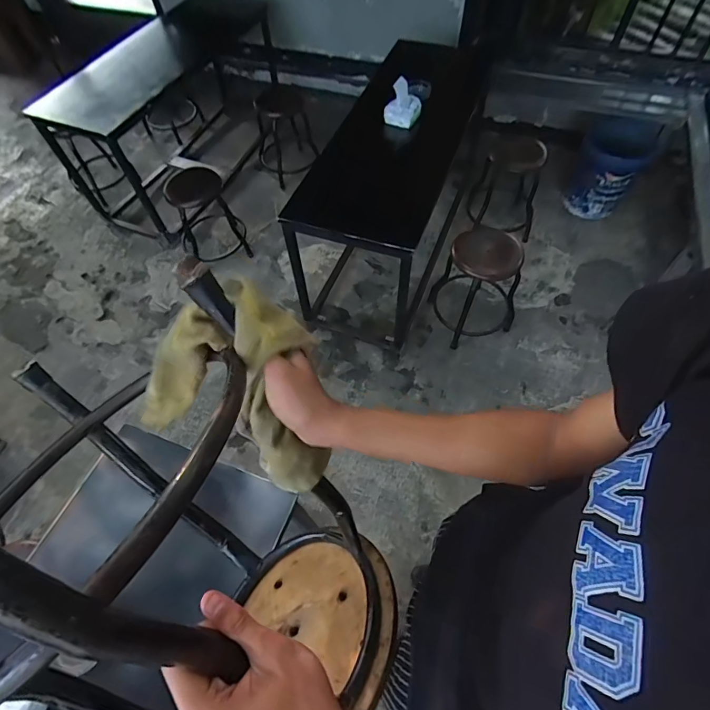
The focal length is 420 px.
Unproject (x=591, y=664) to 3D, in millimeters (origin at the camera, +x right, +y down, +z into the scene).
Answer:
(126, 165, 223)

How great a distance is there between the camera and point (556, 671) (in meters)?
0.250

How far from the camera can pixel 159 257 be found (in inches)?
81.56

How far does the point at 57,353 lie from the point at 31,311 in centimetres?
29.0

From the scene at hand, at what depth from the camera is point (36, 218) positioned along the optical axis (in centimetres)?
217.7

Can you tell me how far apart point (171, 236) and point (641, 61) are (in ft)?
8.143

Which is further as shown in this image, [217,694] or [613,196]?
[613,196]

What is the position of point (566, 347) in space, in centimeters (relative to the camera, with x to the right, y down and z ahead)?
(88.9, -3.0, 175.2)

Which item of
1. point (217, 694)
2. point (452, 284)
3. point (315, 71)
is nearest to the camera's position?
point (217, 694)

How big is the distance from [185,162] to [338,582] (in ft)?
8.173

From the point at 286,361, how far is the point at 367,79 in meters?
2.672

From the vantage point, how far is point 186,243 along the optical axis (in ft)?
6.617

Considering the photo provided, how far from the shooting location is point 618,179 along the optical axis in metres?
1.986

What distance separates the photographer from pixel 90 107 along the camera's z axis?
173.3cm

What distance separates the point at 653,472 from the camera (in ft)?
0.769

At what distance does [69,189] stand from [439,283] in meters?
2.110

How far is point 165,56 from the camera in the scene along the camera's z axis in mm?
2176

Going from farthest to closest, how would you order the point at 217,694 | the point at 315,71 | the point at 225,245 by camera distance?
the point at 315,71 > the point at 225,245 > the point at 217,694

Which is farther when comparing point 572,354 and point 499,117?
point 499,117

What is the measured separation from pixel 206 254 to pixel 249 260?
0.228 m

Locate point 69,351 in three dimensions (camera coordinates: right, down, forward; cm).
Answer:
(-123.7, -1.5, 180.5)

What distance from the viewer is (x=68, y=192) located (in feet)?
7.599

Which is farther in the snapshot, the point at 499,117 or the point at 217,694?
the point at 499,117
